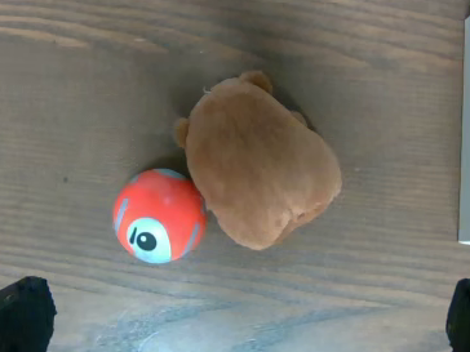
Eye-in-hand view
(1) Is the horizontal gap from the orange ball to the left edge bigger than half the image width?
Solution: No
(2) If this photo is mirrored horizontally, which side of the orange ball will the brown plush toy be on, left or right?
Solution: Left
